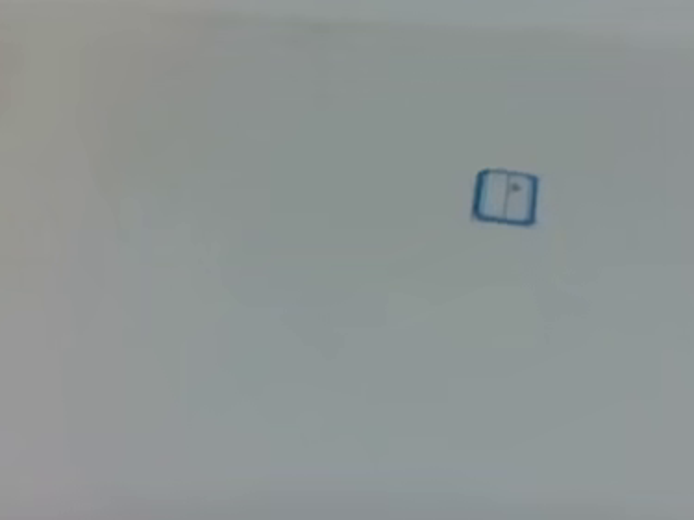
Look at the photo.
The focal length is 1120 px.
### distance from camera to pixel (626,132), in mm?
Estimated at 507mm.

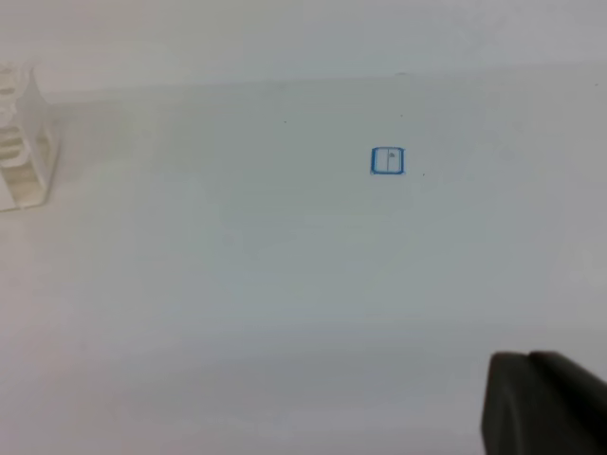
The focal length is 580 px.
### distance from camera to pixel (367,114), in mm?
Estimated at 476mm.

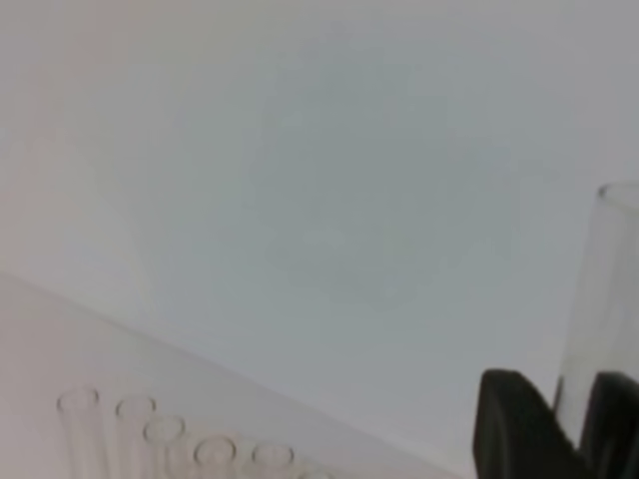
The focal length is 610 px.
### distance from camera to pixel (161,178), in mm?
Estimated at 443mm.

